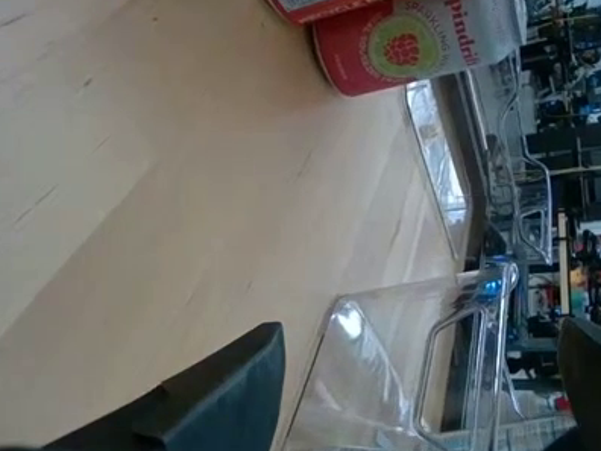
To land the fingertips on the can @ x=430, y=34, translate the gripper 1in right, 3in up and 8in forward.
